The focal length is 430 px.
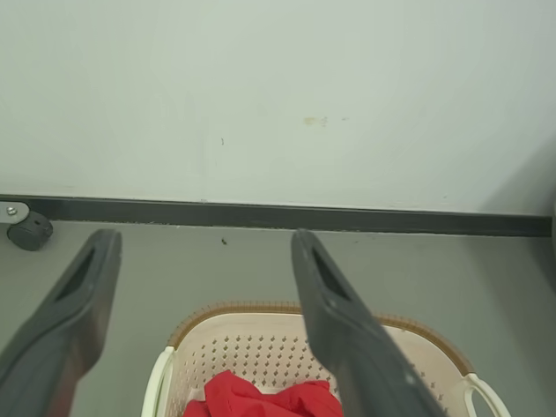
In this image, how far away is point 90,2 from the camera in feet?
1.55

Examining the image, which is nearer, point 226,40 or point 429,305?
point 226,40

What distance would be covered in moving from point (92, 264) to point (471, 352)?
0.65 metres

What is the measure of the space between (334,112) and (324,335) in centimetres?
55.4

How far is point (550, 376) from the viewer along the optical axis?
624 mm

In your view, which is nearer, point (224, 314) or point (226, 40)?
point (224, 314)

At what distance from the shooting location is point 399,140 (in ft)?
2.16

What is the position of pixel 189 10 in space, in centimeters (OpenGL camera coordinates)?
(-10.2, 23.3, -49.8)

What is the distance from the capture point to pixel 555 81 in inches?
24.51

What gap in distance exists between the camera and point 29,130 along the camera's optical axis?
1.867ft

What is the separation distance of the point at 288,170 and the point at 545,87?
35.3 centimetres

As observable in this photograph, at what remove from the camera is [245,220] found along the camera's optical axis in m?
0.72

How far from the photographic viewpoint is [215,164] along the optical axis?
64.9cm

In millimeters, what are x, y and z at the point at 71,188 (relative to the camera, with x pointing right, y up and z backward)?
(-327, 34, -646)

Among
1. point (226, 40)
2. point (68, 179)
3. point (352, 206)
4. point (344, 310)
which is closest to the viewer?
point (344, 310)

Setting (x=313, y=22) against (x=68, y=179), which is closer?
(x=313, y=22)

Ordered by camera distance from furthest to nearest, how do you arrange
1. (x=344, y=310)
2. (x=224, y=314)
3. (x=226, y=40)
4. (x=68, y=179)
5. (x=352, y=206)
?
1. (x=352, y=206)
2. (x=68, y=179)
3. (x=226, y=40)
4. (x=224, y=314)
5. (x=344, y=310)

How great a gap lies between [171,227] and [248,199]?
0.14 meters

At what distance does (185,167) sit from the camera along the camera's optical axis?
0.65 m

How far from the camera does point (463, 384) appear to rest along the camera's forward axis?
43.2cm

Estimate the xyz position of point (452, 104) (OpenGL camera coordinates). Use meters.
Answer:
(0.236, 0.141, -0.629)

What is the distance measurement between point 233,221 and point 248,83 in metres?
0.24

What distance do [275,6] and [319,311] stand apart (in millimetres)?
493
